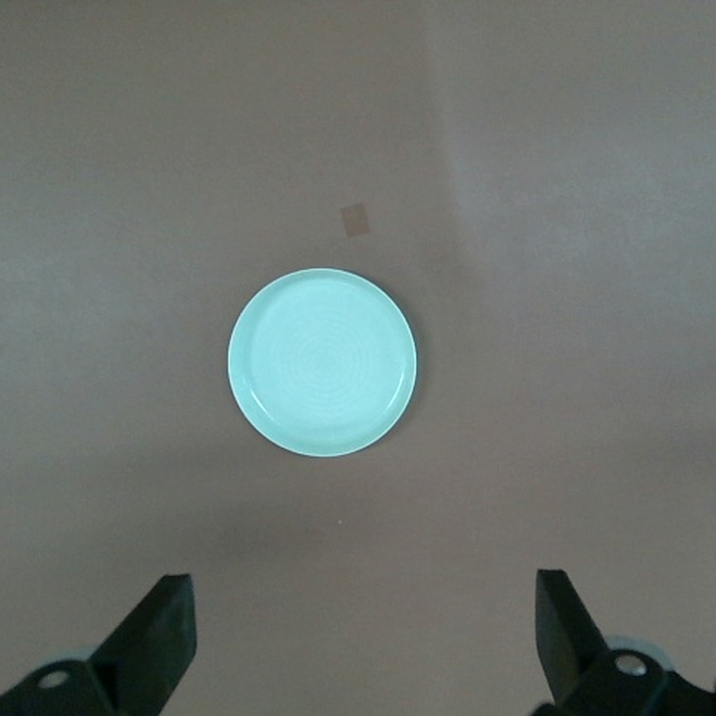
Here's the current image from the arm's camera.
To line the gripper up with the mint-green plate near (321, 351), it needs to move 7 centimetres to the left.
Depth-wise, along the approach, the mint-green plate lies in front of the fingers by 42 centimetres.
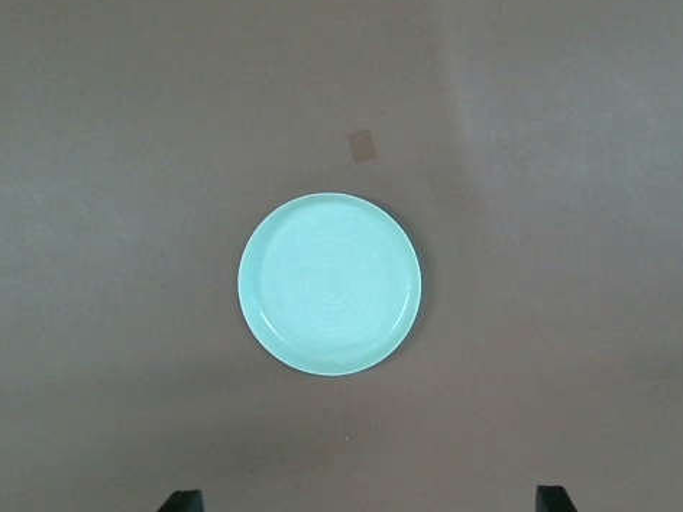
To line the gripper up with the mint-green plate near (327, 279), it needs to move 7 centimetres to the left.
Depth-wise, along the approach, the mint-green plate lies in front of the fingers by 42 centimetres.
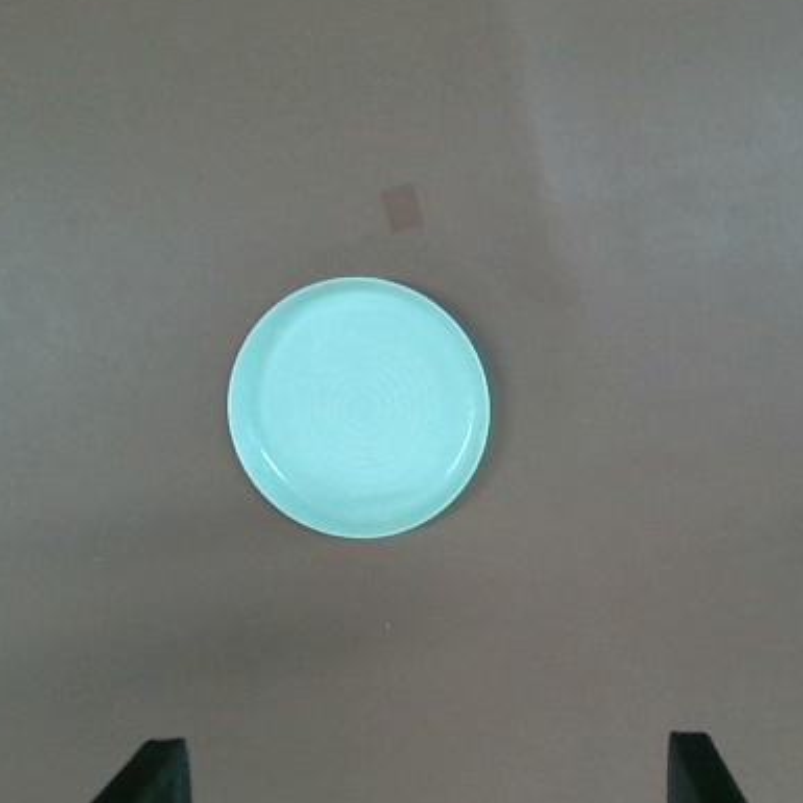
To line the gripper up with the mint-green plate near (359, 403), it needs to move 8 centimetres to the left.
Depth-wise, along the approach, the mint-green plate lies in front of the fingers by 42 centimetres.
